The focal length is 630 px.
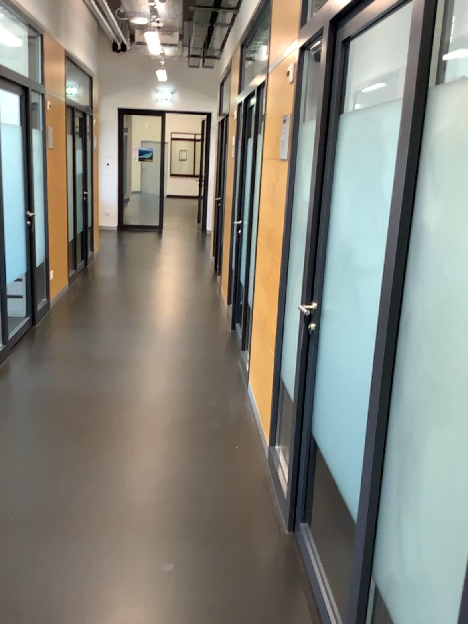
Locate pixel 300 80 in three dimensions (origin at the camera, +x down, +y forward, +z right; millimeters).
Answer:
(-902, 2475, 260)

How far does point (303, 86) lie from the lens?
96.7 inches

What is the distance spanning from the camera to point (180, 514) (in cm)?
283

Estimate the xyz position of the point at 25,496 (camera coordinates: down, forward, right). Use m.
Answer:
(0.84, 2.88, -0.95)

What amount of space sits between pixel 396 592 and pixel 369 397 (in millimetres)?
472

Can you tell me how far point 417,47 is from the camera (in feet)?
4.60

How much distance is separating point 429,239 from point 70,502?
2.10 m

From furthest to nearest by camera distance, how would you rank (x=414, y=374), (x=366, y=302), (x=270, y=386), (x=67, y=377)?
(x=67, y=377), (x=270, y=386), (x=366, y=302), (x=414, y=374)

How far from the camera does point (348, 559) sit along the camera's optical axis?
2226 mm

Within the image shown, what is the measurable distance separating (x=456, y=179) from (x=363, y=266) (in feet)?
2.01

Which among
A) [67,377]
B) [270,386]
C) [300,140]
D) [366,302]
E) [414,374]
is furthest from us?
[67,377]

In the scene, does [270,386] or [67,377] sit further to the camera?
[67,377]

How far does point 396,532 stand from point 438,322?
544mm

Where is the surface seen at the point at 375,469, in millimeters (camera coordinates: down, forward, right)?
(412, 1675, 369)

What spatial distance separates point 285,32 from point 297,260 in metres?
1.57

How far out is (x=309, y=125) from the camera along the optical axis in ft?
7.98

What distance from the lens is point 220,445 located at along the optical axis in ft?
11.6

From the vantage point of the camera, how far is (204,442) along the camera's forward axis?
356 cm

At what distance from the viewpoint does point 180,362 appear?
4.93m

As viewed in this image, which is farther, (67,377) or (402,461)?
(67,377)

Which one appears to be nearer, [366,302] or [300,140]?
[366,302]

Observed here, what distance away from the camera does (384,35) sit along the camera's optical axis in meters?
3.29

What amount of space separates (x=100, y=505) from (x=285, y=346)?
1161 millimetres
